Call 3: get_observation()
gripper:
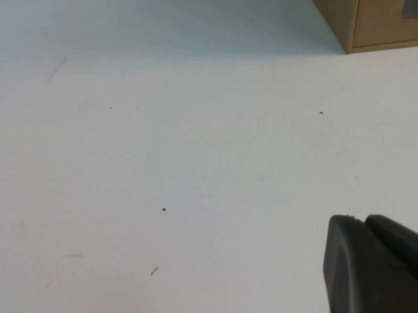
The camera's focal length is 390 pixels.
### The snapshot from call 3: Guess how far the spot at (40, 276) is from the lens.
24.8cm

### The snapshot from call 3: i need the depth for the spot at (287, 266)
23.8cm

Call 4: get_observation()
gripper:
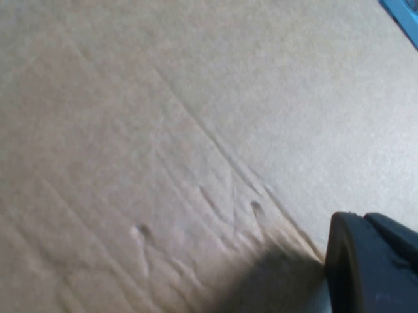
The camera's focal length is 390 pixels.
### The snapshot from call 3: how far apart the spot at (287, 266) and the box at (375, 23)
23.9cm

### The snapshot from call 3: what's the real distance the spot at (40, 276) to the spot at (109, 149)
11.2cm

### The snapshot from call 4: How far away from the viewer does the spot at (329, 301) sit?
10.9cm

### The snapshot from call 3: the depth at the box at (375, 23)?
35.2cm

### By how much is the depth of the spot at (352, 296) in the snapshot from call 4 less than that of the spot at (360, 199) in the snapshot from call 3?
18.6cm

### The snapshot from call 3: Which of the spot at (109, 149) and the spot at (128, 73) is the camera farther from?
The spot at (128, 73)

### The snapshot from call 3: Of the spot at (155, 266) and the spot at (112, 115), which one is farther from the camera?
The spot at (112, 115)

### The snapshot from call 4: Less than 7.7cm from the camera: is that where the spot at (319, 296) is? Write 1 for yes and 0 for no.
0

